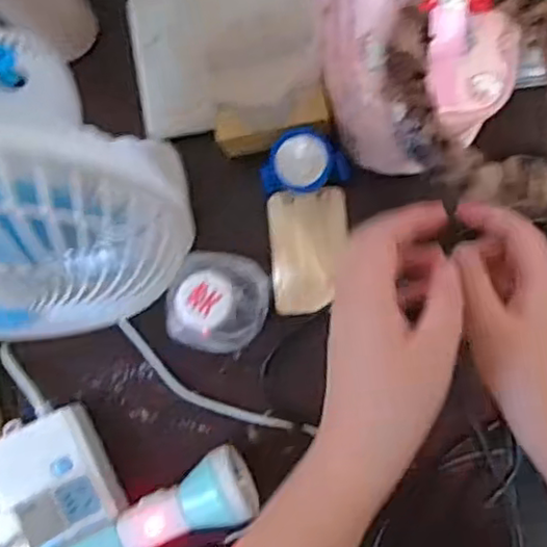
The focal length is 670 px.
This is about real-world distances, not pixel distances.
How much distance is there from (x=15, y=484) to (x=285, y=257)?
0.300 metres

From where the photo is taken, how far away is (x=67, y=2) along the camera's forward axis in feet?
1.877

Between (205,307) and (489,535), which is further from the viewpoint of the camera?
(489,535)

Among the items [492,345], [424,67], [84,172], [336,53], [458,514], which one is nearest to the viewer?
[84,172]

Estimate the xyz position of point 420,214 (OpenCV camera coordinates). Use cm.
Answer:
(8.1, -3.2, 36.8)

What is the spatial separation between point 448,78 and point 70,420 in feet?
1.353

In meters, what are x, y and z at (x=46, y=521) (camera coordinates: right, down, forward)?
(-0.191, 0.210, 0.565)

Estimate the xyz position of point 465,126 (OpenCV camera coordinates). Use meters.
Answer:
(0.134, -0.102, 0.471)

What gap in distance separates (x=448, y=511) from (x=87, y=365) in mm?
340

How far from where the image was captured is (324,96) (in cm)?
55.2

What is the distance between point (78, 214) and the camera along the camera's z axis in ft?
1.076

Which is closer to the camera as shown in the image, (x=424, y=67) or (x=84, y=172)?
(x=84, y=172)

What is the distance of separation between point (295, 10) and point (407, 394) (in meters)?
0.329

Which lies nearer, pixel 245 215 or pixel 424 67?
pixel 424 67

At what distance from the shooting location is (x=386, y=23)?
0.469m

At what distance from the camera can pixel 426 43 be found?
1.450ft

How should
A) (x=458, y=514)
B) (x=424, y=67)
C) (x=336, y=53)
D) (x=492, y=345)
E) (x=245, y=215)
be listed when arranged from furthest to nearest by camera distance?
1. (x=245, y=215)
2. (x=458, y=514)
3. (x=336, y=53)
4. (x=424, y=67)
5. (x=492, y=345)

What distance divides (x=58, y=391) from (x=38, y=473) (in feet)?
0.237

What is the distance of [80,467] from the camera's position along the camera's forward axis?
58.2 centimetres

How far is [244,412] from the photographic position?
0.593 m

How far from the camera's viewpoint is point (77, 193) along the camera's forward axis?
0.326 m

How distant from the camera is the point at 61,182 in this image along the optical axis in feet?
1.053

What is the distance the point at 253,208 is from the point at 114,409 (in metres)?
0.221
